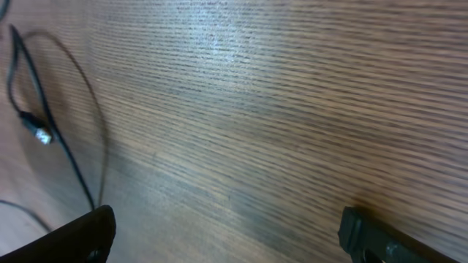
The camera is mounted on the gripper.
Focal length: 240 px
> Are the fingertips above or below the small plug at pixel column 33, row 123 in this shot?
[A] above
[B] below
[B] below
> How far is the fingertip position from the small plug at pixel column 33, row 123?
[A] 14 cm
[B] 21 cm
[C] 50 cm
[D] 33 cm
[B] 21 cm
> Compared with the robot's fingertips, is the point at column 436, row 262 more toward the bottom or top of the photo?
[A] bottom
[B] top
[A] bottom
